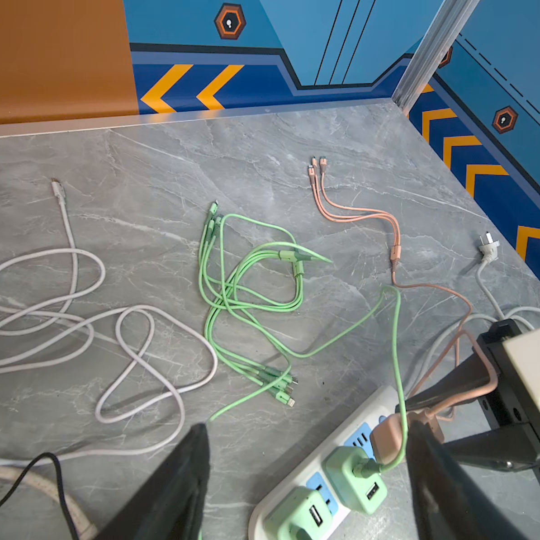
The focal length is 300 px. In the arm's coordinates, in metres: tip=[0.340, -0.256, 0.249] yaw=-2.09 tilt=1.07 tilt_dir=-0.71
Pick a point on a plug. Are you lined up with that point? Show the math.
Plug: at (300, 518)
Going straight down, the gripper lands at: (223, 466)
Offset right in the picture ≈ 0.051 m
Offset up in the picture ≈ -0.032 m
Picture right, in the arm's axes = (cos(yaw), sin(yaw)) = (cos(-2.09), sin(-2.09)) = (-0.496, -0.868)
Picture up, in the arm's axes = (-sin(yaw), cos(yaw)) = (0.868, -0.496)
Move = offset right × picture right + offset up × picture up = 0.051 × (-0.496, -0.868) + (-0.032) × (0.868, -0.496) = (-0.053, -0.028) m
Target = tip + move = (0.340, -0.256) + (-0.053, -0.028) = (0.287, -0.284) m
Length of the move = √((-0.053)² + (-0.028)²) = 0.060 m
Lined up (within 0.02 m)? 0.060 ≥ 0.02, so no
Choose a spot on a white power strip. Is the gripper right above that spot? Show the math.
White power strip: at (352, 434)
Going straight down, the gripper lands at: (223, 466)
Offset right in the picture ≈ 0.118 m
Offset up in the picture ≈ 0.024 m
Picture right, in the arm's axes = (cos(yaw), sin(yaw)) = (cos(-2.09), sin(-2.09)) = (-0.496, -0.868)
Picture up, in the arm's axes = (-sin(yaw), cos(yaw)) = (0.868, -0.496)
Move = offset right × picture right + offset up × picture up = 0.118 × (-0.496, -0.868) + 0.024 × (0.868, -0.496) = (-0.038, -0.114) m
Target = tip + move = (0.340, -0.256) + (-0.038, -0.114) = (0.302, -0.370) m
Length of the move = √((-0.038)² + (-0.114)²) = 0.120 m
Lined up (within 0.02 m)? 0.120 ≥ 0.02, so no
